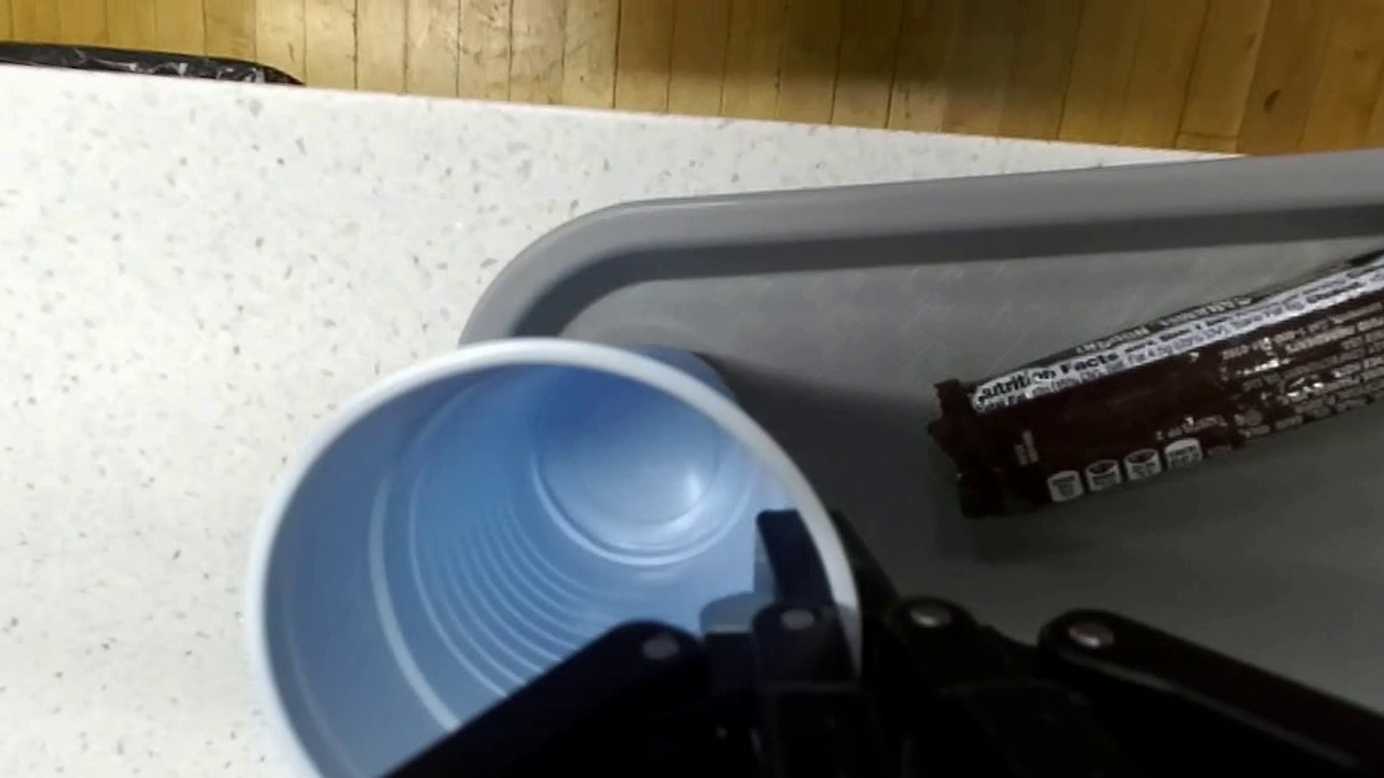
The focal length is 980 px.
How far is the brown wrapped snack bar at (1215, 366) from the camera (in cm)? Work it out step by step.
Actual span ≈ 3.4 cm
Edge pixels: (1197, 307), (1240, 446)
Span in pixels = √((1240 - 1197)² + (446 - 307)²) = 145 px
Depth = focal length × actual span / span in pixels = 980 × 3.4 / 145 = 23.0 cm
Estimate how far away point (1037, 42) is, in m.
0.996
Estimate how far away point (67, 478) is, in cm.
29.6
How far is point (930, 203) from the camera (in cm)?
22.6
